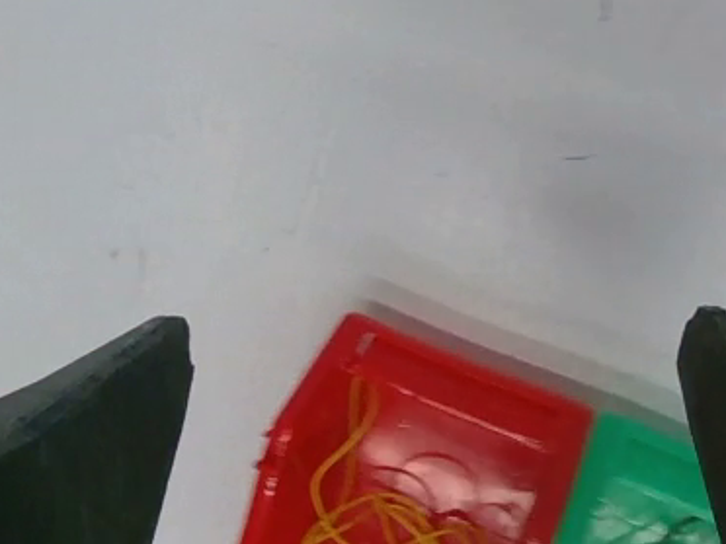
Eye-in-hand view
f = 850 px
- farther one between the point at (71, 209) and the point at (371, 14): the point at (71, 209)
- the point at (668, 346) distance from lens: 373 millimetres
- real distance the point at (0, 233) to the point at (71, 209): 46 millimetres
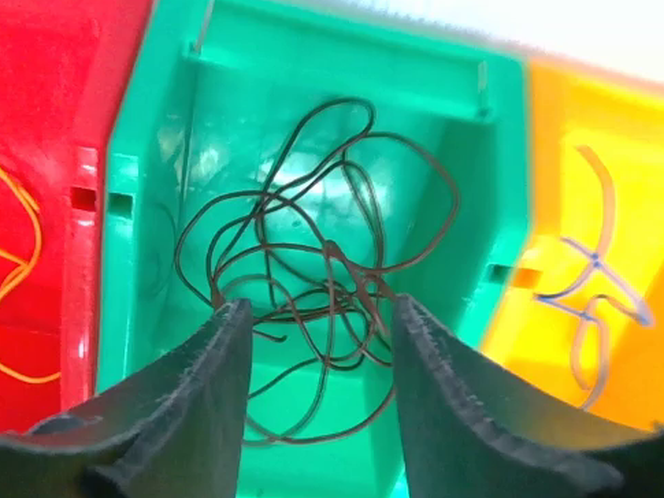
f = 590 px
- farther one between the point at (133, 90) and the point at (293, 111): the point at (293, 111)
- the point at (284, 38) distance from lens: 182 millimetres
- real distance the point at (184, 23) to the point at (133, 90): 28 millimetres
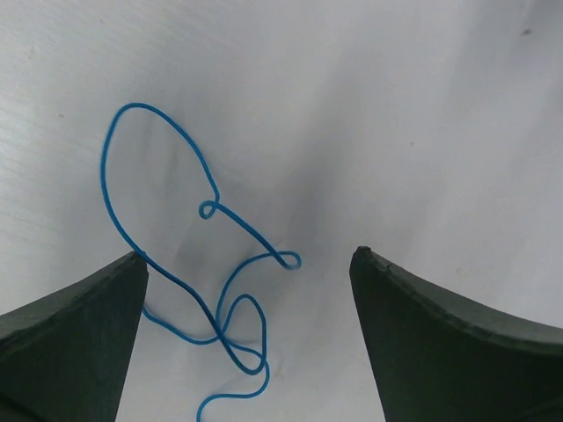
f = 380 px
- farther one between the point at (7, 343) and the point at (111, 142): the point at (111, 142)
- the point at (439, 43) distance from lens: 196 millimetres
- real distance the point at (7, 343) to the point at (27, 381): 10 millimetres
